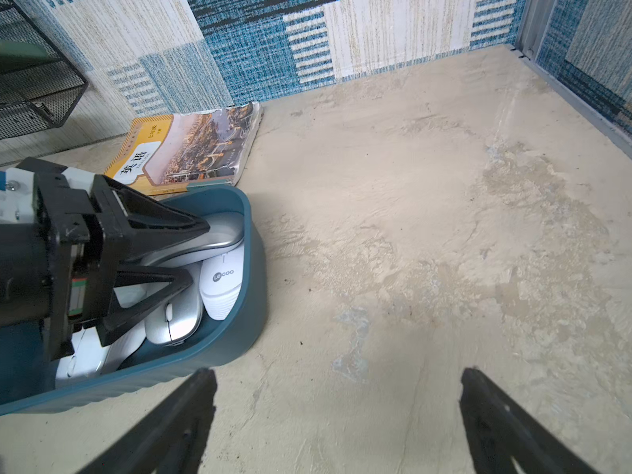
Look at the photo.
How far does the hand have to reach forward to get level with the silver mouse @ x=172, y=321? Tell me briefly.
=> Looks like 127 millimeters.
distance left right from fingers to the teal storage box @ x=24, y=377? Tell me briefly.
=> For the teal storage box @ x=24, y=377: 286 millimeters to the left.
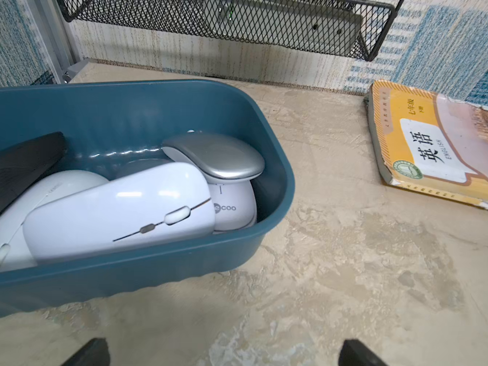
How far does the hand have to reach forward to get level with the mouse @ x=149, y=208? Tell me briefly.
=> Looks like 63 millimeters.
distance left right from fingers to the mouse @ x=149, y=208? Tell me briefly.
=> For the mouse @ x=149, y=208: 44 millimeters to the left.
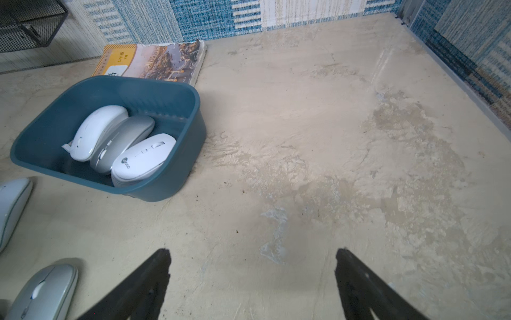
How far does the hand have to reach forward to get level with the teal storage box @ x=169, y=101? Tell me briefly.
=> Looks like 235 millimeters.
distance left right from fingers to the silver mouse @ x=134, y=130? Tell me briefly.
=> For the silver mouse @ x=134, y=130: 194 millimeters to the left.
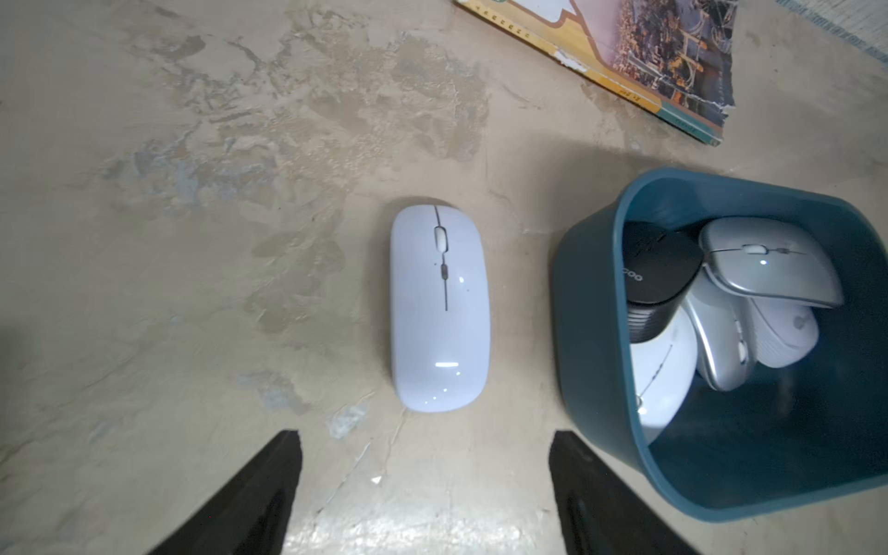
How far does the hand have to reach forward to get level with the silver-grey mouse @ x=717, y=309? Tell me briefly.
=> Looks like 115 millimeters.
distance left right from fingers to the silver-grey mouse @ x=717, y=309? Tell me briefly.
=> For the silver-grey mouse @ x=717, y=309: 197 millimeters to the right.
